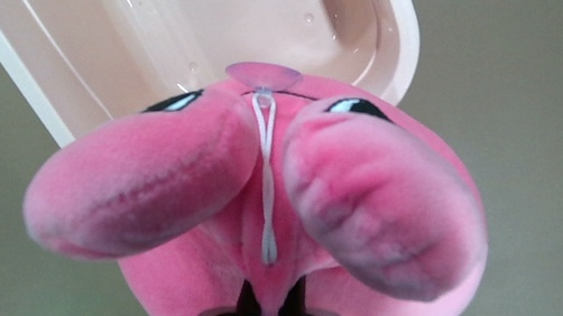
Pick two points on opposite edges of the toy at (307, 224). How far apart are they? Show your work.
Physical size ≈ 14.3 cm
Endpoints: (66, 148), (479, 278)
Apparent size = sqrt((479 - 66)^2 + (278 - 148)^2) = 433 px
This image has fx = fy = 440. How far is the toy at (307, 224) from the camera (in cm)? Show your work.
Distance from the camera = focal length * physical size / apparent size = 440 * 14.3 / 433 = 14.5 cm
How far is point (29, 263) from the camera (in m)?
0.477
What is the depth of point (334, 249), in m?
0.126
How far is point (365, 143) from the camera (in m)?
0.136
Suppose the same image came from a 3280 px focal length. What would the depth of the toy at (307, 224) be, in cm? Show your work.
Distance from the camera = focal length * physical size / apparent size = 3280 * 14.3 / 433 = 108.3 cm
